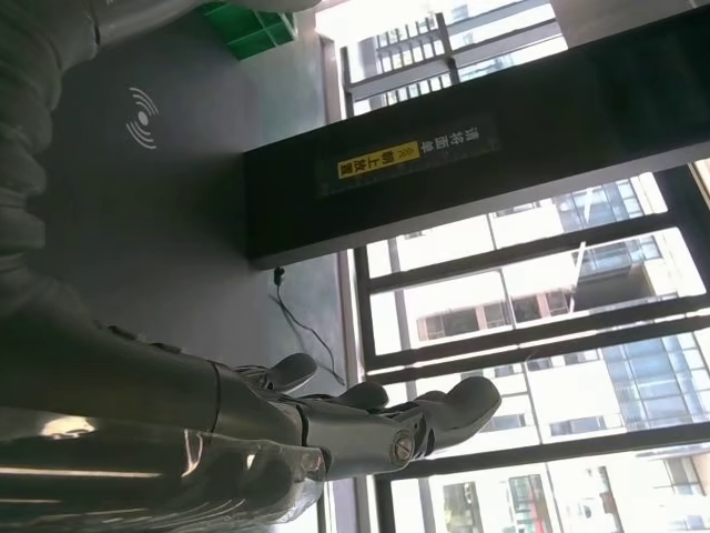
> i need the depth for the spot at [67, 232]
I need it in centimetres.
34.1 centimetres
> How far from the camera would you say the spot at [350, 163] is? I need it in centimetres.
57.2 centimetres
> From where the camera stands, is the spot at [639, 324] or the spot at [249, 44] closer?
the spot at [249, 44]
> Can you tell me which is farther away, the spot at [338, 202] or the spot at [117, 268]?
the spot at [338, 202]
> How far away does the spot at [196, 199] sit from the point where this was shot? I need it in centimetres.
50.8 centimetres
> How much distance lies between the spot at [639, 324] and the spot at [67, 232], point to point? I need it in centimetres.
168.1 centimetres
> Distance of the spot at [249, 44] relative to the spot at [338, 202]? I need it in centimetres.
29.6 centimetres
